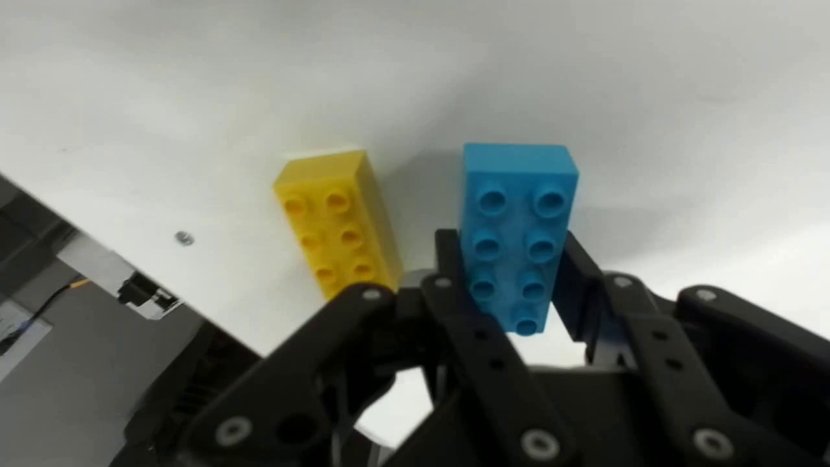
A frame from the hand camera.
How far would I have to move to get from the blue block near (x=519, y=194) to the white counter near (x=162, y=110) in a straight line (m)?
0.135 meters
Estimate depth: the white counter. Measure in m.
0.177 meters
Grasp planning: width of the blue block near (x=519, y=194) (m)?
0.032 meters
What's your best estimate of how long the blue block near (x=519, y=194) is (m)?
0.063 meters
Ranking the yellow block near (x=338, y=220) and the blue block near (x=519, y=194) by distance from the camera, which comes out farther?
the yellow block
